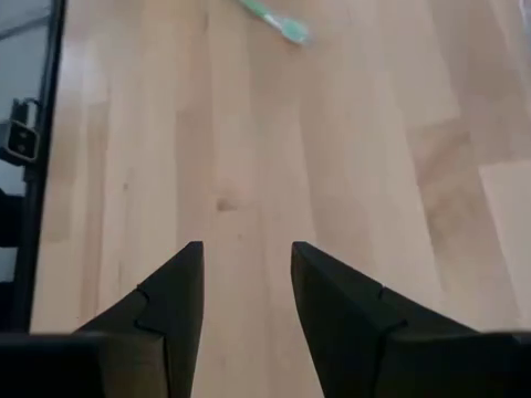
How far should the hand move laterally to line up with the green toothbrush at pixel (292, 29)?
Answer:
Right by 2.8 inches
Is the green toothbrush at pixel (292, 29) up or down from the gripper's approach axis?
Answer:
Up
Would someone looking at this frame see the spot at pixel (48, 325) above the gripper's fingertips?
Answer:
No
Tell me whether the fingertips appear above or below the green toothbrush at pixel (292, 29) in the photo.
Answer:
Below
